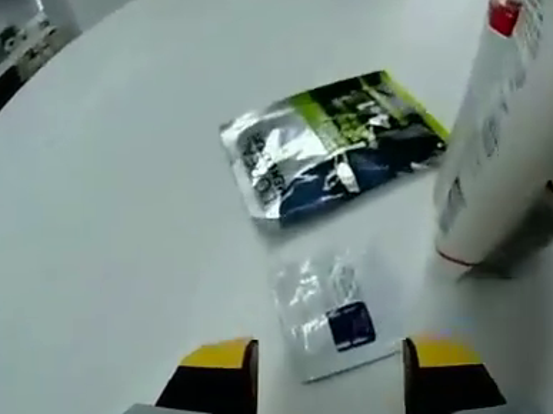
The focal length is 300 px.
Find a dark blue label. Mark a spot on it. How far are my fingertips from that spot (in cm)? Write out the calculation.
Where the fingertips would meet: pixel (315, 329), depth ≈ 12.4 cm
Dark blue label: pixel (333, 316), depth ≈ 15.1 cm
Ahead = object depth - fingertip depth = 15.1 - 12.4 = 2.7 cm
Right of the fingertips ≈ 0.9 cm
Down from the fingertips ≈ 0.4 cm
Straight-line distance = sqrt(ahead^2 + right^2 + down^2) = sqrt(2.7^2 + 0.9^2 + 0.4^2) = 2.9 cm
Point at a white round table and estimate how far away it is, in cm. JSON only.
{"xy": [92, 217], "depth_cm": 19.6}
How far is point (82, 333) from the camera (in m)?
0.146
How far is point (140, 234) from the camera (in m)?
0.185
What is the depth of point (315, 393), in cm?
13.1
